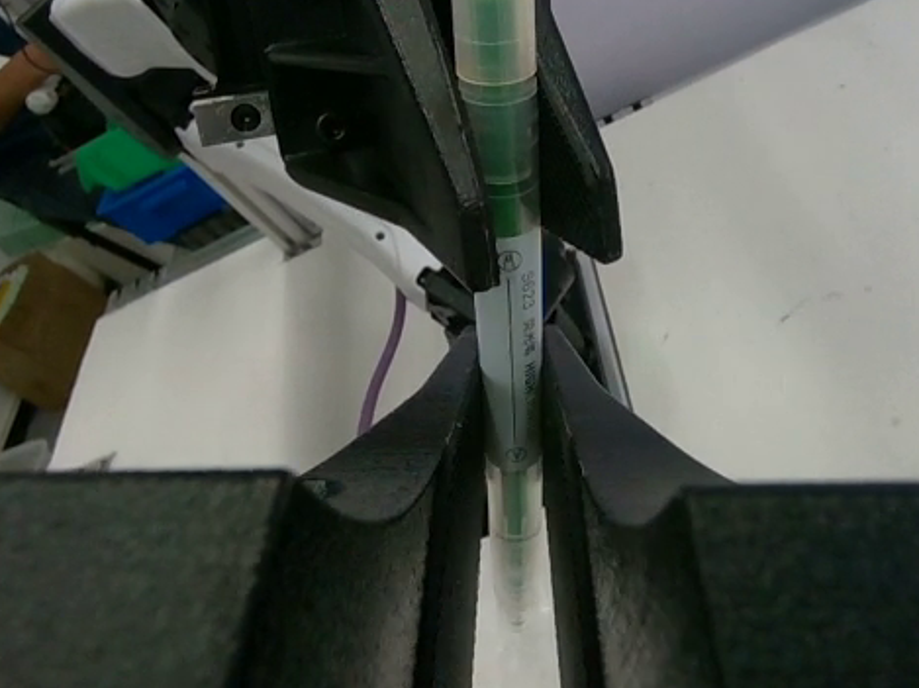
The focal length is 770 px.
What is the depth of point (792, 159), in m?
0.583
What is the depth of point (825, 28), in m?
0.654
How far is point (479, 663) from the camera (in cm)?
45.6
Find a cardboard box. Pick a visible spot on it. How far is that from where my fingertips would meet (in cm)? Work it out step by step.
Where the fingertips would meet: at (511, 330), depth ≈ 14.9 cm
Cardboard box: at (22, 338), depth ≈ 210.5 cm
Forward = object depth − fingertip depth = 210.5 − 14.9 = 195.6 cm
Right of the fingertips ≈ -136.8 cm
Down from the fingertips ≈ 26.0 cm
Distance = √(forward² + right² + down²) = √(195.6² + (-136.8)² + 26.0²) = 240.1 cm
